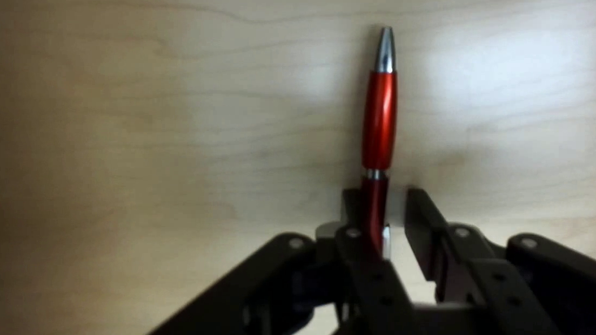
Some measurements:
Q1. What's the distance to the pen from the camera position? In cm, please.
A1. 15.2 centimeters.

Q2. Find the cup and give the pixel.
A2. I don't see the cup anywhere in the frame.

